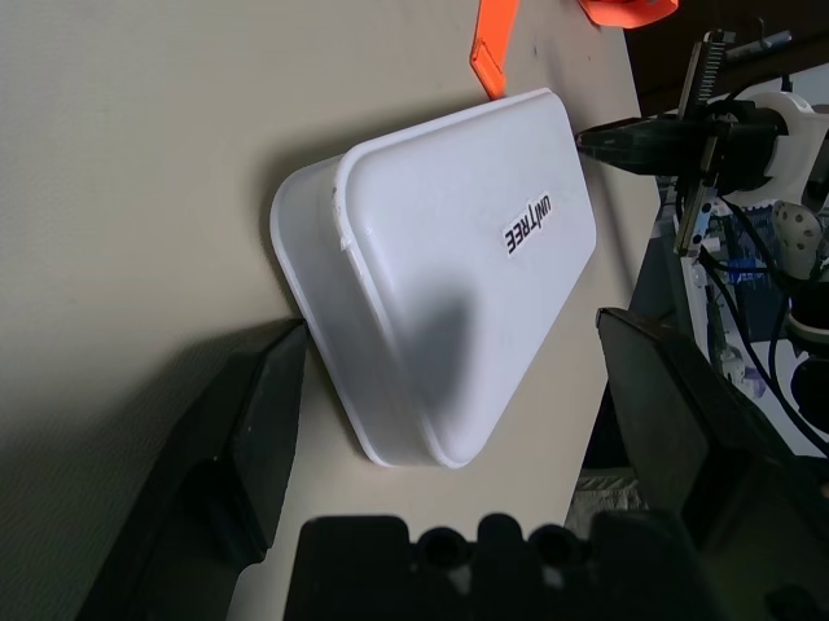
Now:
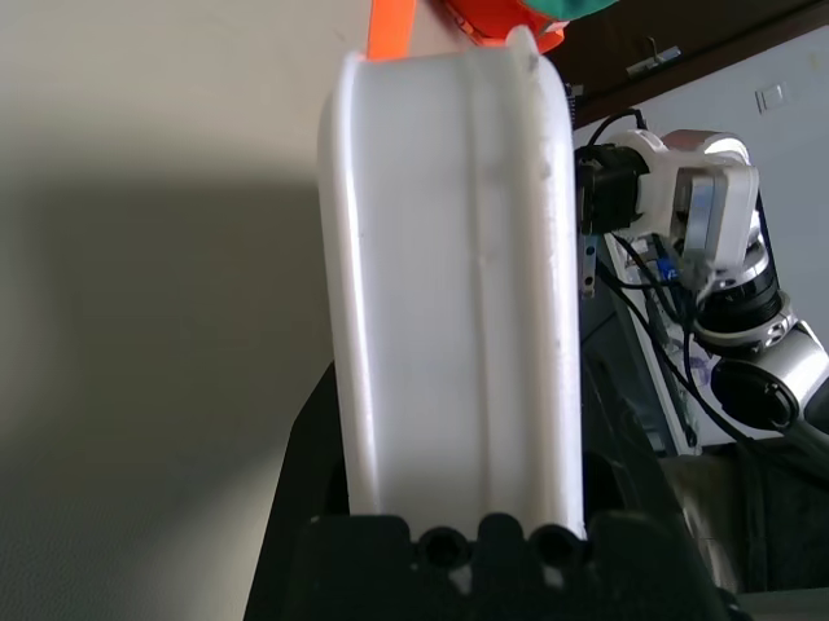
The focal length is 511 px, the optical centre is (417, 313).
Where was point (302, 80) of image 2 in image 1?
[407, 26]
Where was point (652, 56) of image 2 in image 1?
[758, 39]
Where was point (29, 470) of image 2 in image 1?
[112, 404]
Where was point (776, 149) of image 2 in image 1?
out of view
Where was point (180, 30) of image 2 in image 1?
out of view
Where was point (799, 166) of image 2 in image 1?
out of view
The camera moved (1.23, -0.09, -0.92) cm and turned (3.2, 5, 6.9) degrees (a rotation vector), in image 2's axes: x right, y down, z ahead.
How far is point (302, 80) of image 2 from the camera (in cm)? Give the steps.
Match in image 1: (407, 26)
Lens distortion: small
Corrected for the turn = (407, 26) rotated by (-3.2, -5, -6.9) degrees = (331, 66)
Shift in x = 331 - 302 = 29 px
Pixels from centre = 331 - 417 = -86 px
Depth = (focal length * move right - pixels from centre * move ahead) / shift = (511 * 1.23 - (-86) * (-0.92)) / 29 = (628.53 - 79.12) / 29 = 549.41 / 29 = 18.9 cm
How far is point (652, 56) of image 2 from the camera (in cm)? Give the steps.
Match in image 1: (758, 39)
Lens distortion: small
Corrected for the turn = (758, 39) rotated by (-3.2, -5, -6.9) degrees = (658, 54)
Shift in x = 658 - 652 = 6 px, too small to triangulate
Depth: about 211.9 cm
